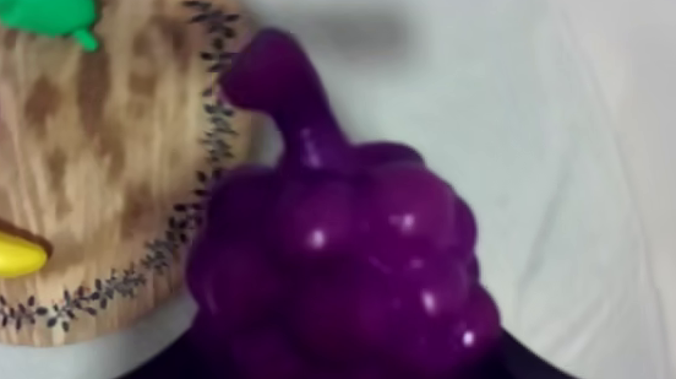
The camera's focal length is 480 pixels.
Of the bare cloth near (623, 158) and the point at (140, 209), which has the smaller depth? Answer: The point at (140, 209)
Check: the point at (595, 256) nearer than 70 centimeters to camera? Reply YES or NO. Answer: YES
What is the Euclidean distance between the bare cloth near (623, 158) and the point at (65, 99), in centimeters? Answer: Roughly 42.8 centimeters
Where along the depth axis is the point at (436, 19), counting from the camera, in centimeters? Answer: Roughly 30.9 centimeters
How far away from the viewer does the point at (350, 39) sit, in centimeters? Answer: Roughly 29.7 centimeters
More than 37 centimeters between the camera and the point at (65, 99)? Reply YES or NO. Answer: NO
